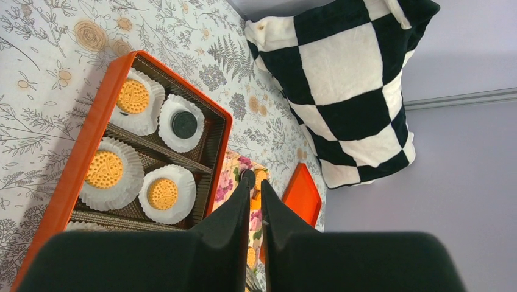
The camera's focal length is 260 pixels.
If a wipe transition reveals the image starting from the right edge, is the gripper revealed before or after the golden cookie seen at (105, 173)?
before
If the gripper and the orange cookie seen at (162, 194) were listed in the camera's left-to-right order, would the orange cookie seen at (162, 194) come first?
yes
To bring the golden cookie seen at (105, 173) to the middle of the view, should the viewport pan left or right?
left
